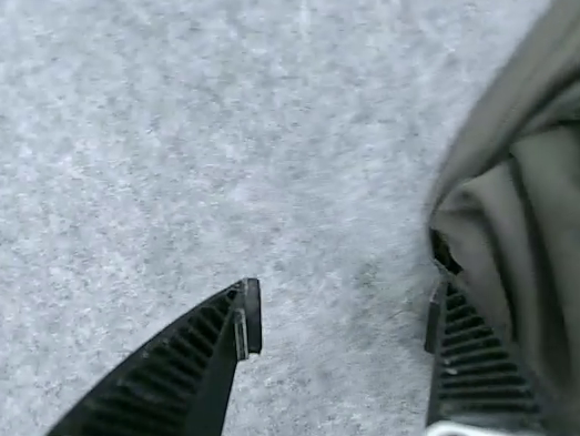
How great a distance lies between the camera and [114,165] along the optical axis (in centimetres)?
19.2

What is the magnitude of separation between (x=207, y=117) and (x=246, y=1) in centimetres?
4.3

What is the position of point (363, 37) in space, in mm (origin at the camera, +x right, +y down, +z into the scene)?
(27, -66, 184)

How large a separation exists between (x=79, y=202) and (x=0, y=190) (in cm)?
3.1

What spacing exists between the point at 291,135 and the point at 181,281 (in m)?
0.072

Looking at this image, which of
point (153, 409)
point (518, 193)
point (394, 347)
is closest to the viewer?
point (153, 409)

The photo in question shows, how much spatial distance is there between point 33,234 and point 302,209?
10.6cm

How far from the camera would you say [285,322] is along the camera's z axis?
20.6cm

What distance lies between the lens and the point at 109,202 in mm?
195

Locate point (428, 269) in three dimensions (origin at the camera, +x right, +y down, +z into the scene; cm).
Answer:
(5.5, 2.0, 20.2)

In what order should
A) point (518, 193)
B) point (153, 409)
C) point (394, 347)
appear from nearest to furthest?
point (153, 409) → point (518, 193) → point (394, 347)

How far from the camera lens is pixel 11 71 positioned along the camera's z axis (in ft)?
0.608

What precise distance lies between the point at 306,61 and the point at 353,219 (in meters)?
0.062

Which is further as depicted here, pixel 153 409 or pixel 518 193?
pixel 518 193

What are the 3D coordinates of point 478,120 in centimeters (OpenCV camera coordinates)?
(6.9, -3.6, 18.7)

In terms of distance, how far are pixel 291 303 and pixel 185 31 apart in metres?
0.111

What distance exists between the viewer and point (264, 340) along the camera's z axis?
8.15 inches

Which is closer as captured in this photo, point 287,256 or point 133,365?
point 133,365

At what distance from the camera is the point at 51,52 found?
18.4cm

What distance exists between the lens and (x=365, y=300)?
0.204 meters

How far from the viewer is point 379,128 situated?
191 millimetres

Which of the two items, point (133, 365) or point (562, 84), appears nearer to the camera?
point (133, 365)

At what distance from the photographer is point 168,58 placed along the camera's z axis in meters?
0.185
